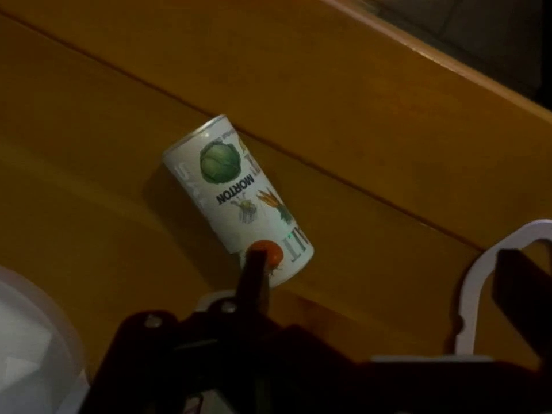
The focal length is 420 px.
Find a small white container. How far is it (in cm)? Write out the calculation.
Location: (210, 161)
Endpoints: (190, 133), (290, 277)
Size in the image = √((290 - 190)² + (277 - 133)²) = 175 px
True size ≈ 8.7 cm
Depth = focal length · true size / size in the image = 420 · 8.7 / 175 = 20.9 cm
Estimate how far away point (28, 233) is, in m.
0.275
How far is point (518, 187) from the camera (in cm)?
24.4
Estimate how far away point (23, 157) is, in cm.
25.9
